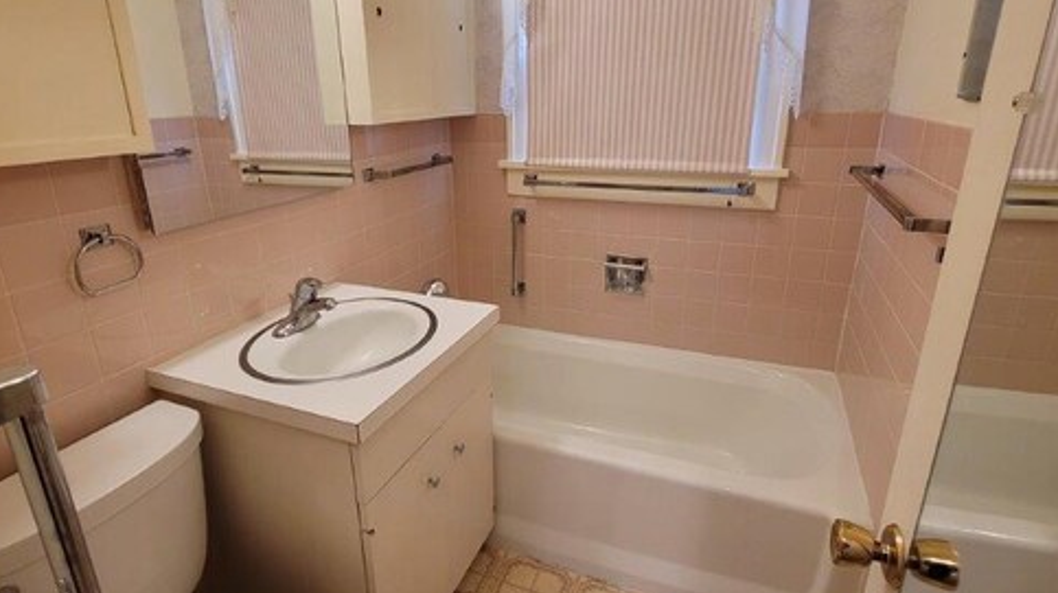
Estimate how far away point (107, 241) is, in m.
1.045
